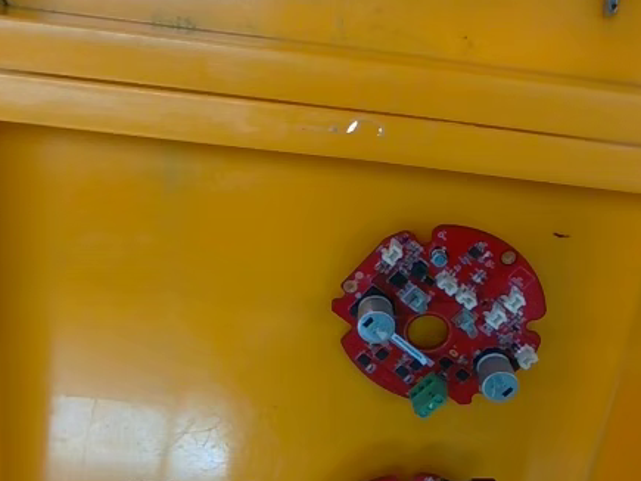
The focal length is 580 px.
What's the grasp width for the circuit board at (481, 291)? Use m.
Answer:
0.086
